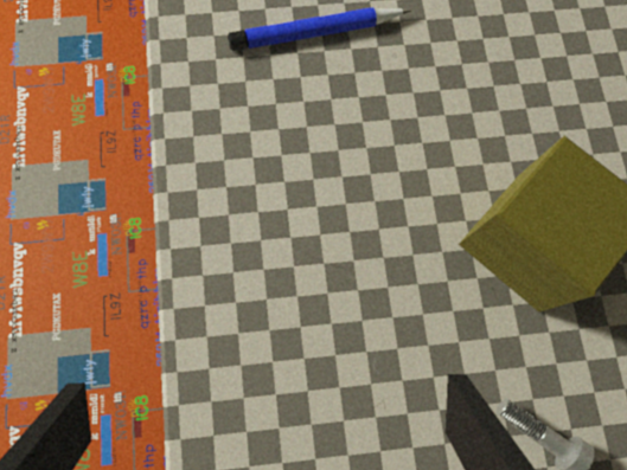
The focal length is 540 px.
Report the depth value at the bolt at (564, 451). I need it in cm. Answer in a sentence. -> The estimated depth of the bolt at (564, 451) from the camera is 21.1 cm.
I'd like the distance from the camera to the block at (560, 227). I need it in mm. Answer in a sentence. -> The depth of the block at (560, 227) is 201 mm.
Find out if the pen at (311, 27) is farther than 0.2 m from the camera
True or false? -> true
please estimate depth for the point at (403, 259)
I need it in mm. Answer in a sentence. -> In camera coordinates, the point at (403, 259) has a depth of 240 mm.
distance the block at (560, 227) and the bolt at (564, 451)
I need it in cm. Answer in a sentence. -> The block at (560, 227) and the bolt at (564, 451) are 8.7 cm apart.
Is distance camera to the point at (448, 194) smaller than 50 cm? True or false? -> true
